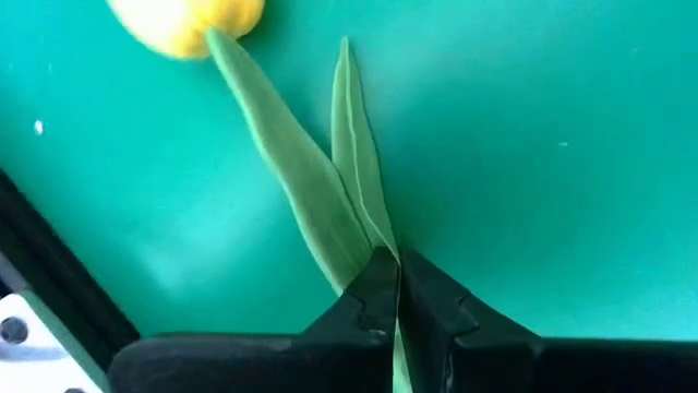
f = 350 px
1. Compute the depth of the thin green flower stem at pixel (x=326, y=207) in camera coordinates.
Roughly 0.102 m.
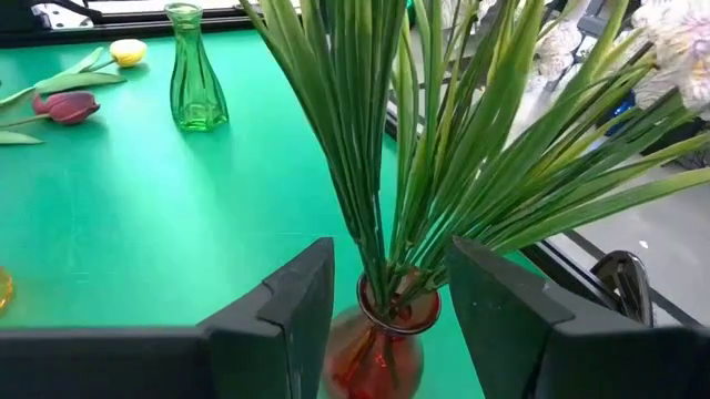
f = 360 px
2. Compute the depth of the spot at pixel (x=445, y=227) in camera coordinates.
Roughly 0.172 m.
